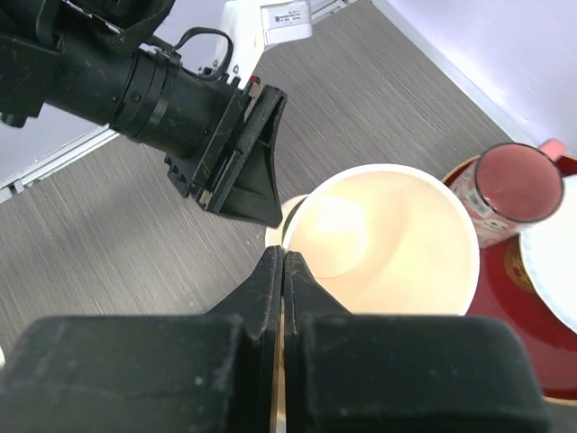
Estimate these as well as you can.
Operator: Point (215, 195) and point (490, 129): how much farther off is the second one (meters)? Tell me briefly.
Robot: Taking point (215, 195) as the reference, point (490, 129) is farther away by 0.253 m.
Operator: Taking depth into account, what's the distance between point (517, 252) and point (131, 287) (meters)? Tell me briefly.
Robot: Point (517, 252) and point (131, 287) sit about 0.488 m from each other.
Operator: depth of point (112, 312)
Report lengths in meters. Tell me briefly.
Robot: Along the camera's viewing axis, point (112, 312) is 0.432 m out.
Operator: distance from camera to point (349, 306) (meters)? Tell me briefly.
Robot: The camera sees point (349, 306) at a depth of 0.188 m.
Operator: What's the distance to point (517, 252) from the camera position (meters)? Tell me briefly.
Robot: From the viewpoint of this photo, point (517, 252) is 0.439 m away.
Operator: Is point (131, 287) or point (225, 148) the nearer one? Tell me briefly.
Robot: Out of point (131, 287) and point (225, 148), closest to the camera is point (225, 148).
